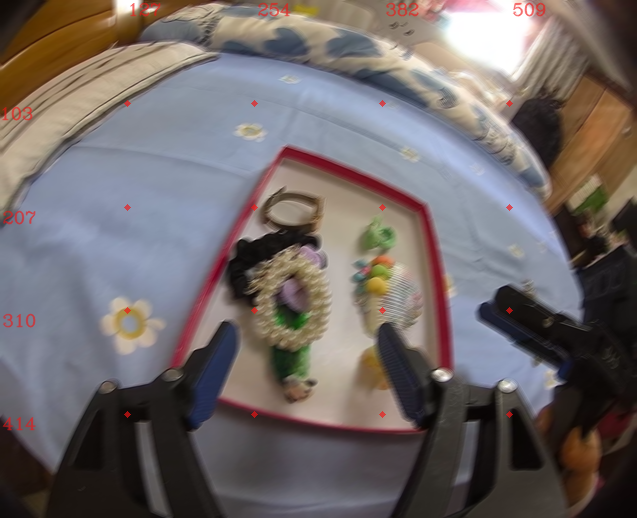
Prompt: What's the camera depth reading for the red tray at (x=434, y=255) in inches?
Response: roughly 10.5 inches

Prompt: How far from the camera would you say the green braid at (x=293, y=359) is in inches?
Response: roughly 6.4 inches

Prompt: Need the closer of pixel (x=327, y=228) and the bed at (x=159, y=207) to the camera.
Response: the bed at (x=159, y=207)

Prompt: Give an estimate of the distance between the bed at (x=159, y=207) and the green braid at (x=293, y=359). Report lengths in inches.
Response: roughly 7.5 inches

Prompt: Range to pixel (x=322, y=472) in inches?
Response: roughly 5.0 inches

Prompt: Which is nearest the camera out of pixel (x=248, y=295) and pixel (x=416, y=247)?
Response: pixel (x=248, y=295)

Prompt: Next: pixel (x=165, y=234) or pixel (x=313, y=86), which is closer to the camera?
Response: pixel (x=165, y=234)

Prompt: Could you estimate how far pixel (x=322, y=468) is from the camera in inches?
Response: roughly 5.0 inches

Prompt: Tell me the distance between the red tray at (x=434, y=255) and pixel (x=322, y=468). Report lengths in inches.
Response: roughly 9.8 inches

